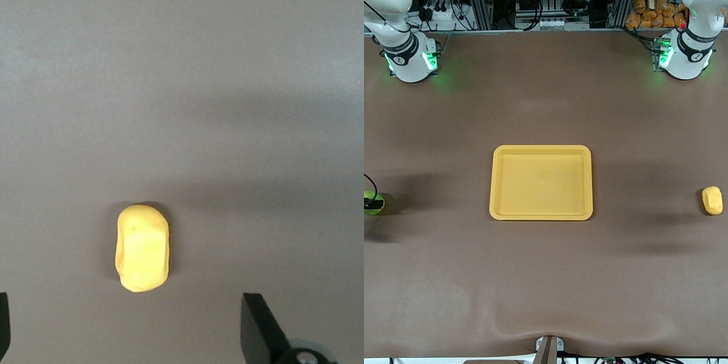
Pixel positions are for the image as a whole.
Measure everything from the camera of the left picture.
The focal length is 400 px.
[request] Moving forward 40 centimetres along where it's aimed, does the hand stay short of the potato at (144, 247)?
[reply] No.
